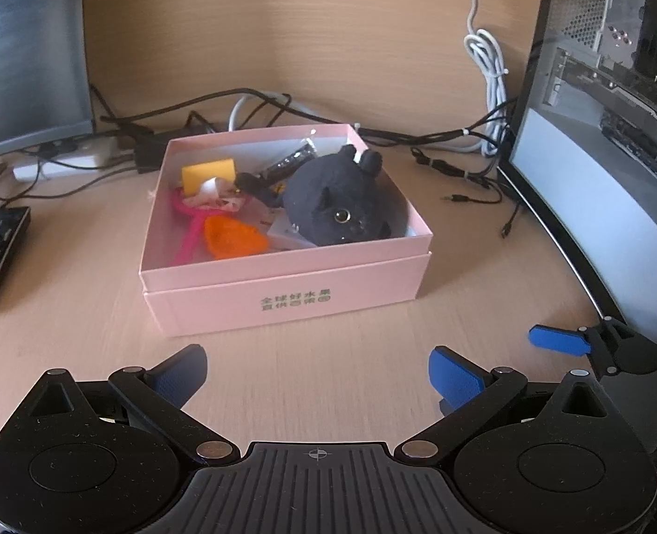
Camera-to-spot at pixel x=481, y=157 range?
Answer: 48.4 cm.
How far apart are the spot at pixel x=324, y=306 and the spot at pixel x=243, y=310 in real space, point to point?
Answer: 5.8 cm.
Camera-to-spot at pixel x=141, y=40 range?
Answer: 33.6 cm.
hey which is further back, the spot at pixel x=142, y=224 or the spot at pixel x=324, y=306
Answer: The spot at pixel x=142, y=224.
How far off is the spot at pixel x=243, y=310 from whoever took this picture?
Answer: 22.8 cm.
Of the spot at pixel x=612, y=249 and the spot at pixel x=543, y=80, which has the smaller depth?
Answer: The spot at pixel x=612, y=249.
For the log: distance between the spot at pixel x=481, y=157 and the spot at pixel x=141, y=40?
Answer: 51.9 cm.
